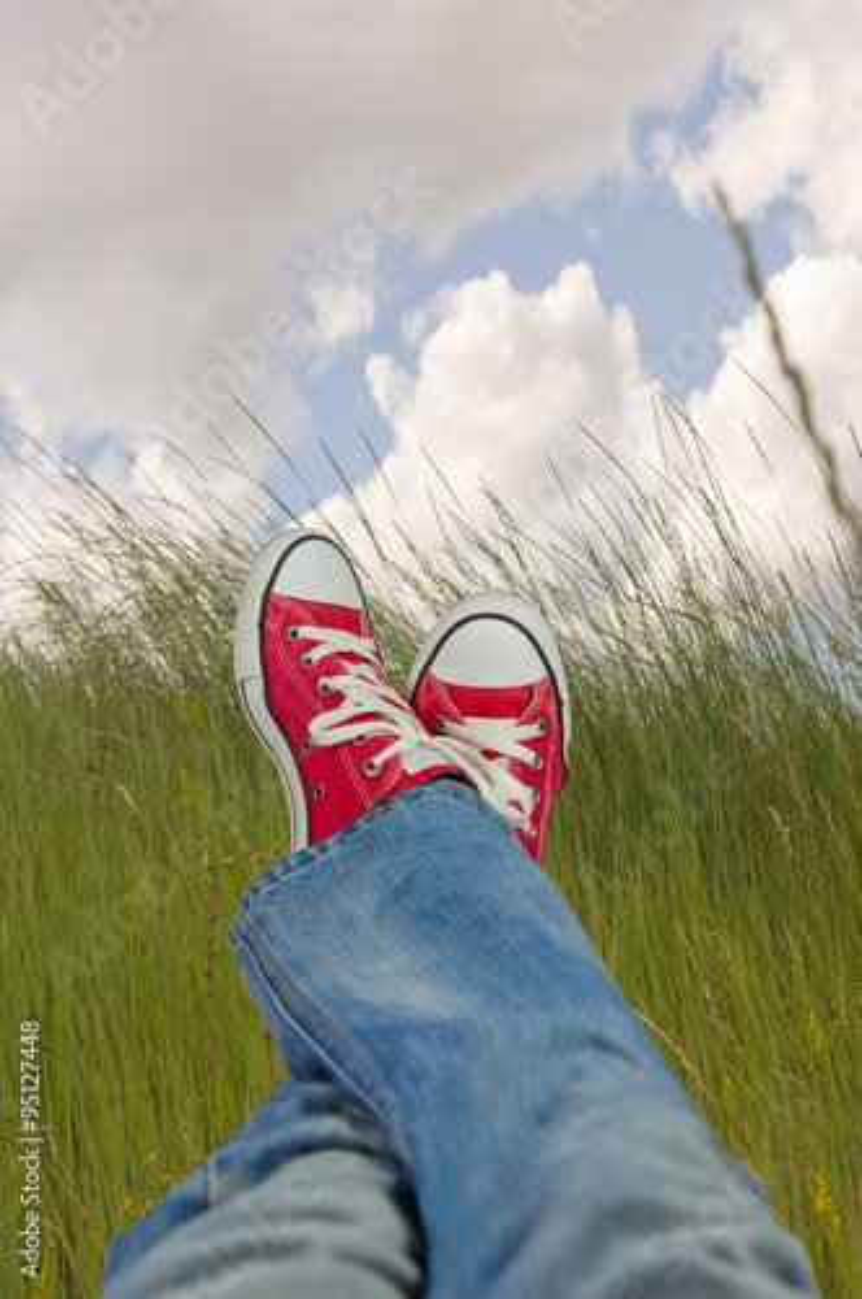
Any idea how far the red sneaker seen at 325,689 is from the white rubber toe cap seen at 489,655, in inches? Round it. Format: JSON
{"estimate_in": 5}
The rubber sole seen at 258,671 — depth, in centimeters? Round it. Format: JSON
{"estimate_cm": 98}
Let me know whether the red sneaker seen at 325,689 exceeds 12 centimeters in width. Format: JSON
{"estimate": false}
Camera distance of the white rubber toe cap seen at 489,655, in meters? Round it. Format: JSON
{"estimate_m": 1.04}
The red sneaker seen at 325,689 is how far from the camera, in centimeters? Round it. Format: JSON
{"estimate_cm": 95}
